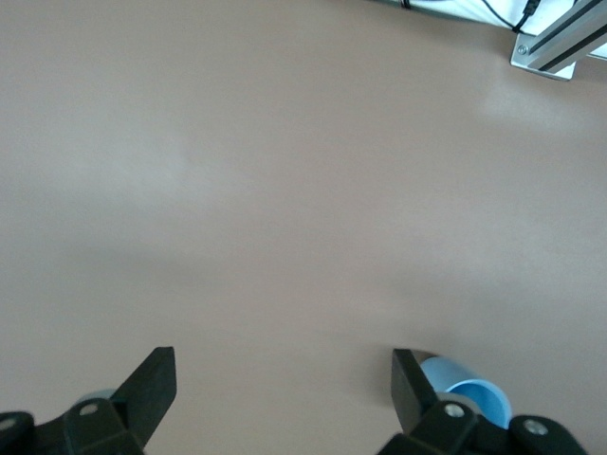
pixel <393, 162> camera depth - 46.0 centimetres
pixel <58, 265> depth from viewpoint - 46.5 centimetres
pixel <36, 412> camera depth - 46.8 centimetres
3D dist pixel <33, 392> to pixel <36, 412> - 2.6 centimetres
